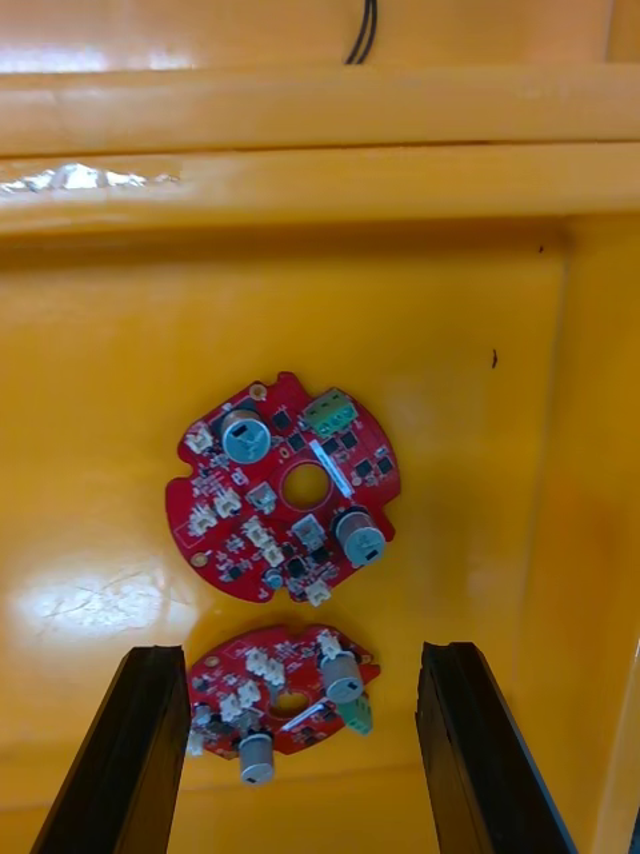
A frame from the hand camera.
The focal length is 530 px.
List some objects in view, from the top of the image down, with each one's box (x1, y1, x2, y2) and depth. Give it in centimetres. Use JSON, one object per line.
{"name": "yellow plastic bin", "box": [0, 0, 640, 854], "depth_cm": 11.7}
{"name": "red circuit board", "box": [165, 372, 400, 603], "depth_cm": 20.7}
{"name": "red circuit board", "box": [188, 624, 380, 759], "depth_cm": 22.4}

